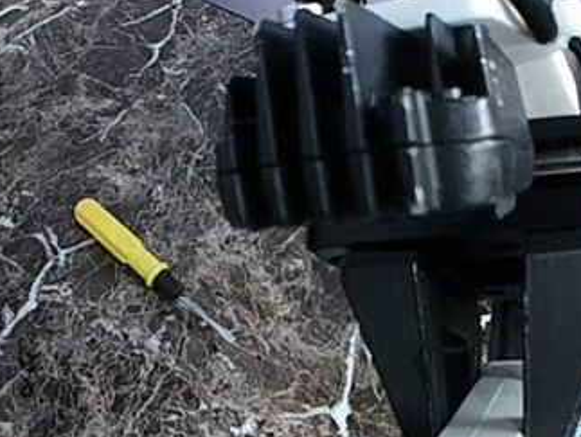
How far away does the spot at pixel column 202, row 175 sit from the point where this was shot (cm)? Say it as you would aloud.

fifty centimetres

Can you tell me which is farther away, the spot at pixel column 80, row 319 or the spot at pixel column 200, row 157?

the spot at pixel column 200, row 157

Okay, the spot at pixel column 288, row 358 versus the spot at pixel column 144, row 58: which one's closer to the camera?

the spot at pixel column 288, row 358

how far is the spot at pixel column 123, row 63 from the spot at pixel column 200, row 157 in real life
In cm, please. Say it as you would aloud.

thirteen centimetres

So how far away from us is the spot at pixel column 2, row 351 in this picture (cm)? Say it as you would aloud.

thirty-four centimetres

